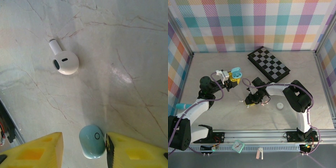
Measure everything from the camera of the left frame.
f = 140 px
The width across the pale blue earbud near (x=92, y=141) works out to 1.6 cm.
From the lens, the white earbud near (x=64, y=61) is about 8.4 cm away.
Along the camera's viewing axis, the pale blue earbud near (x=92, y=141) is 9.0 cm out.
